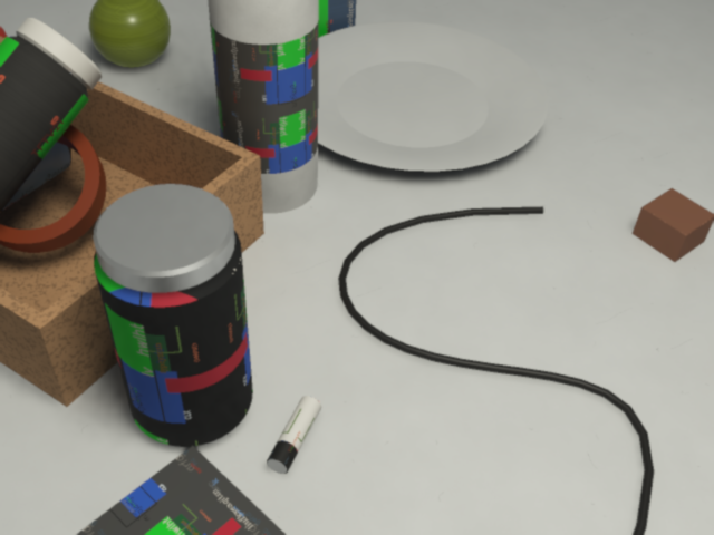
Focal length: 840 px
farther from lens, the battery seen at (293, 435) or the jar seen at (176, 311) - the battery
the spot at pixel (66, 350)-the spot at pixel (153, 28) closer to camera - the spot at pixel (66, 350)
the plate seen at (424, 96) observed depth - 78.9 centimeters
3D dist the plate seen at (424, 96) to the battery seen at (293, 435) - 39.7 centimeters
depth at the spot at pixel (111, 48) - 77.4 centimeters
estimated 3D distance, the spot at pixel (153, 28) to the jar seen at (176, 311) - 43.6 centimeters
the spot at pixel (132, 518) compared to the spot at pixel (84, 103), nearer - the spot at pixel (132, 518)
